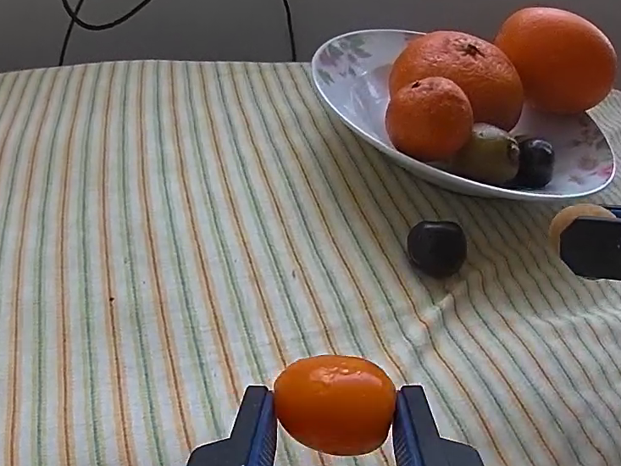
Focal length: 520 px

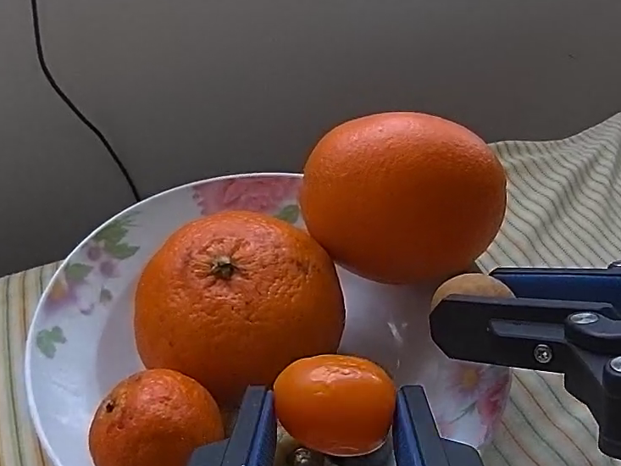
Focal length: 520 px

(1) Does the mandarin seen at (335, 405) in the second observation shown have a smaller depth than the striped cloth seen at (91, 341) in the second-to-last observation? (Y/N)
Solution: Y
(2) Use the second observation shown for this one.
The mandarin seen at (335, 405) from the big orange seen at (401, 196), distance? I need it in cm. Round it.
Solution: around 8 cm
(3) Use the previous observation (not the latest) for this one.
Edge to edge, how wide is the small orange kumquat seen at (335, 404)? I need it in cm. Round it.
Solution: around 3 cm
